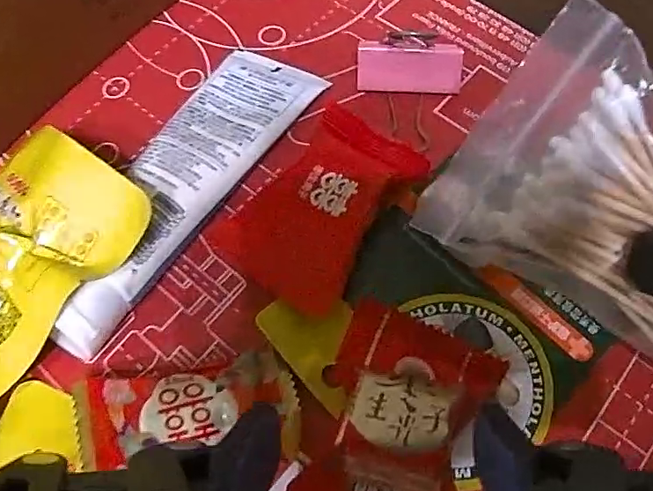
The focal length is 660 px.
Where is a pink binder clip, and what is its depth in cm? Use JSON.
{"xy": [407, 66], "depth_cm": 24.5}
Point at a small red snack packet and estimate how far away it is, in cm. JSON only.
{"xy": [407, 410], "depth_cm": 17.1}
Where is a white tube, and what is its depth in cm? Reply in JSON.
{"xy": [209, 163], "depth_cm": 21.9}
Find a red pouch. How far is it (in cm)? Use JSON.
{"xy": [328, 216], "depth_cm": 21.1}
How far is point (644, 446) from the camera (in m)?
0.198
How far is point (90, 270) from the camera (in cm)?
18.3
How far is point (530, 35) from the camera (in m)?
0.275
